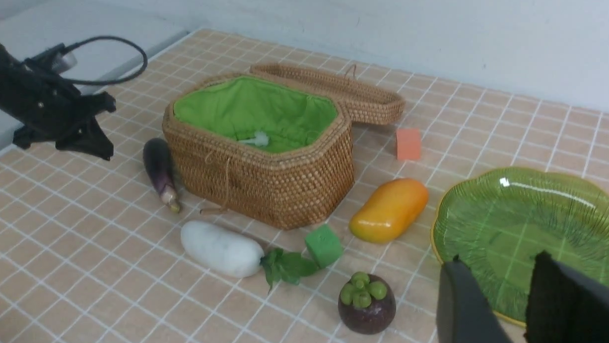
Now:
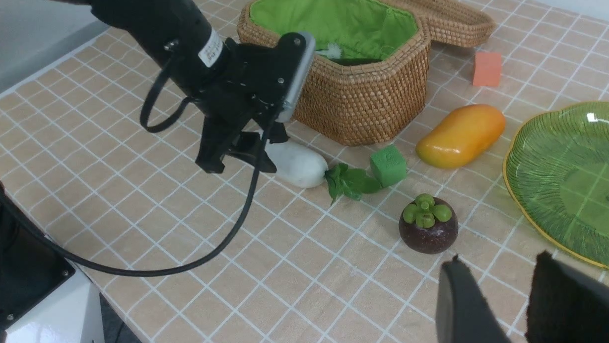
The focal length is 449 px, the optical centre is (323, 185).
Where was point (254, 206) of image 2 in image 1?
[188, 303]
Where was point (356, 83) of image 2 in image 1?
[286, 168]
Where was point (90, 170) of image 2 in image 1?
[10, 281]
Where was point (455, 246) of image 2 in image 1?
[395, 322]
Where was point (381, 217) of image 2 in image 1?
[321, 300]
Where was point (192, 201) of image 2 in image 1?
[121, 304]
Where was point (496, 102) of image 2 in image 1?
[419, 174]
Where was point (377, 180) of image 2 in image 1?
[314, 261]
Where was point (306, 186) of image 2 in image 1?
[243, 275]
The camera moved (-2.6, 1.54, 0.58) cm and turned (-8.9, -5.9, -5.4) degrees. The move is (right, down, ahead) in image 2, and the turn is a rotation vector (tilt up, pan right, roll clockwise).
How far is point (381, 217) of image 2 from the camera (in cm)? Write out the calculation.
In image 1: (321, 300)
Lens distortion: small
Corrected for the turn = (321, 300) rotated by (8.9, 5.9, 5.4) degrees = (359, 230)
Parallax in x = 359 - 381 = -22 px
Pixels from centre = 359 - 323 = 36 px
Depth = (focal length * move right - pixels from centre * move ahead) / parallax = (449 * (-2.6) - 36 * 0.58) / (-22) = (-1167.4 - 20.88) / (-22) = -1188.28 / (-22) = 54.0 cm
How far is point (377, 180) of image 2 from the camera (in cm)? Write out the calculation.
In image 1: (314, 261)
Lens distortion: small
Corrected for the turn = (314, 261) rotated by (8.9, 5.9, 5.4) degrees = (356, 192)
Parallax in x = 356 - 377 = -21 px
Pixels from centre = 356 - 323 = 33 px
Depth = (focal length * move right - pixels from centre * move ahead) / parallax = (449 * (-2.6) - 33 * 0.58) / (-21) = (-1167.4 - 19.14) / (-21) = -1186.54 / (-21) = 56.5 cm
